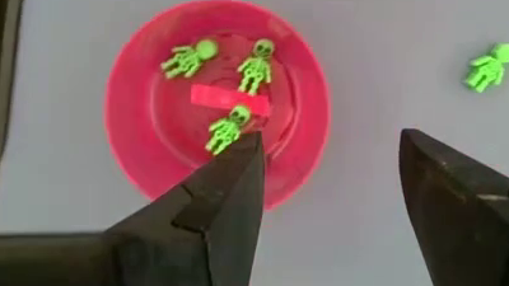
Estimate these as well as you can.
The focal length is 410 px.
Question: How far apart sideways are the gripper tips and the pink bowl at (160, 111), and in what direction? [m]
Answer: 0.090 m left.

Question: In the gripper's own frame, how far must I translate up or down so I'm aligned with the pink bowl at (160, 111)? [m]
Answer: 0.048 m down.

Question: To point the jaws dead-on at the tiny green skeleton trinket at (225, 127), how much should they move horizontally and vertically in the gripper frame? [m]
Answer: 0.049 m left, 0.055 m down.

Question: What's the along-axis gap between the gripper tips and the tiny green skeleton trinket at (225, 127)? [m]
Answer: 0.127 m.

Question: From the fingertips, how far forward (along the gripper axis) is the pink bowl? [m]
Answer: 0.137 m.

